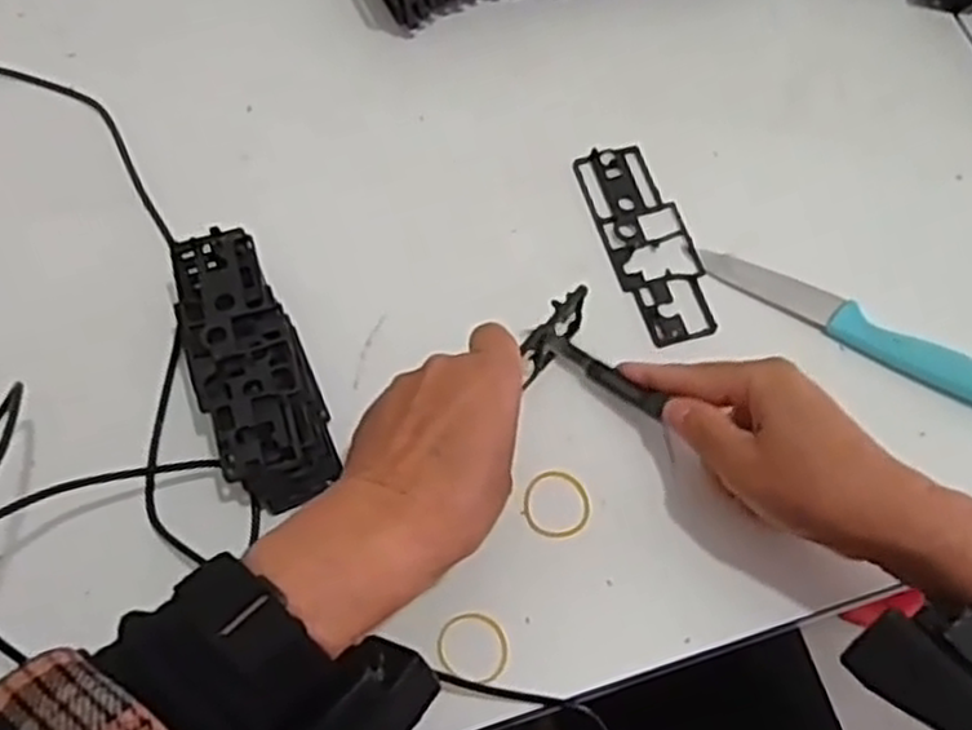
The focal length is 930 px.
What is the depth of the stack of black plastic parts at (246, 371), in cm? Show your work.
Edges: (197, 236), (297, 508)
True size ~ 13.3 cm
Size in pixels = sqrt((297 - 197)**2 + (508 - 236)**2) = 290 px
Depth = focal length * true size / size in pixels = 930 * 13.3 / 290 = 42.7 cm
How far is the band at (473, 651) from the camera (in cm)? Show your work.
Edges: (436, 648), (510, 648)
True size ~ 3.2 cm
Size in pixels = 510 - 436 = 74 px
Depth = focal length * true size / size in pixels = 930 * 3.2 / 74 = 40.2 cm
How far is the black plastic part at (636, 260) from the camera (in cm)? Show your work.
Edges: (609, 149), (687, 342)
True size ~ 11.0 cm
Size in pixels = sqrt((687 - 609)**2 + (342 - 149)**2) = 208 px
Depth = focal length * true size / size in pixels = 930 * 11.0 / 208 = 49.2 cm
